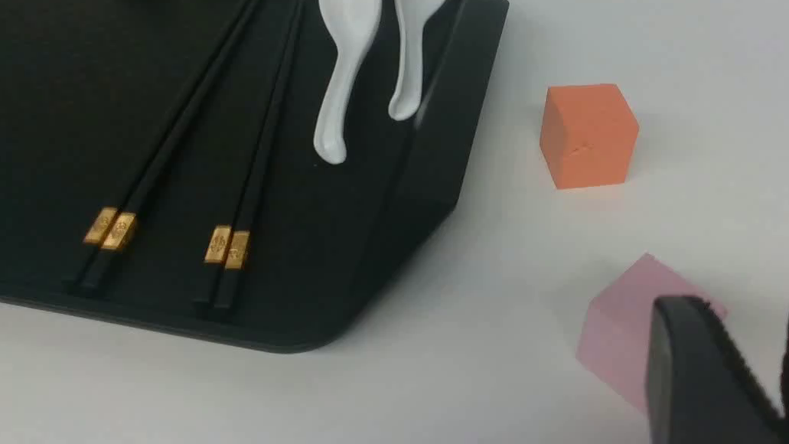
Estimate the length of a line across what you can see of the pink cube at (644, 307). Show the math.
Real span ≈ 4.9 cm
Opposite edges: (605, 382), (667, 266)
Apparent span = √((667 - 605)² + (382 - 266)²) = 132 px
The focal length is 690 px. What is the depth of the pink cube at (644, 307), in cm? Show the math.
Distance = focal length · real span / apparent span = 690 · 4.9 / 132 = 25.6 cm
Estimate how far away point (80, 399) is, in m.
0.246
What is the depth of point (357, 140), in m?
0.342
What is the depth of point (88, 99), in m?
0.353
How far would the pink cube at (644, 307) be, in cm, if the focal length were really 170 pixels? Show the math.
Distance = focal length · real span / apparent span = 170 · 4.9 / 132 = 6.3 cm
